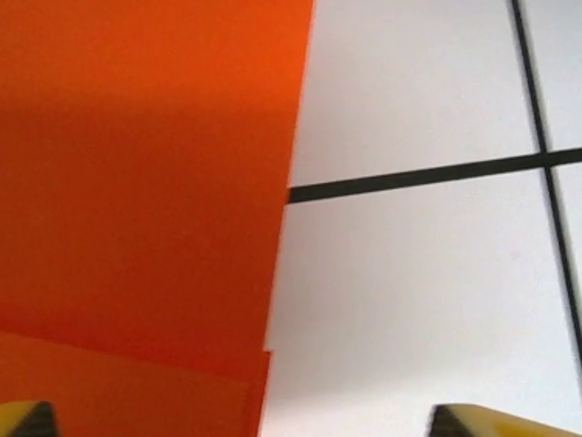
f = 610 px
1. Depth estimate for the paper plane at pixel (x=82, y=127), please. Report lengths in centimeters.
13.6 centimeters
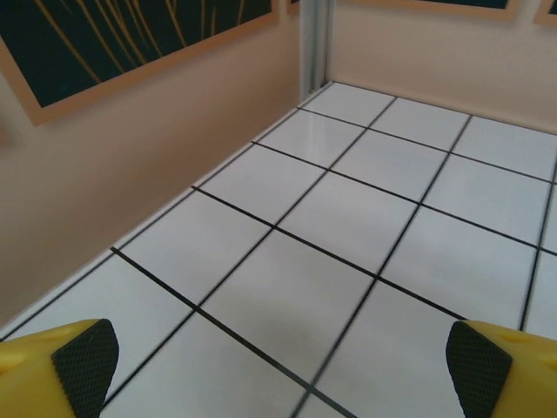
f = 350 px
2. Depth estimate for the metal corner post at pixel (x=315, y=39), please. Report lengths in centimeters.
50.8 centimeters
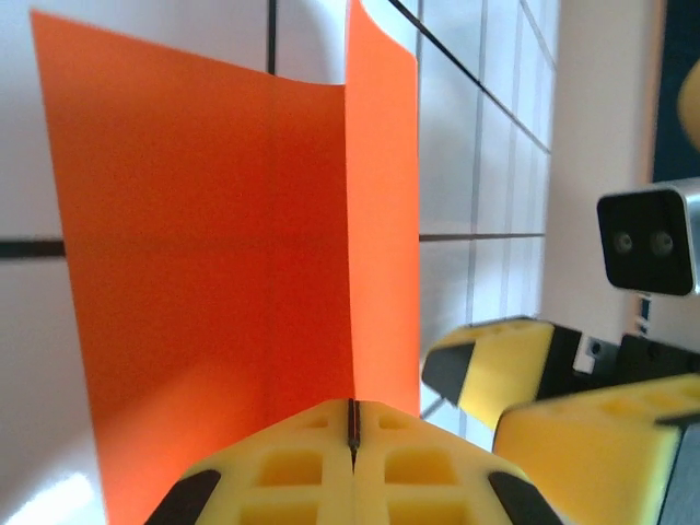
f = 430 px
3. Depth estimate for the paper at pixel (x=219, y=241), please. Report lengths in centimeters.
11.3 centimeters
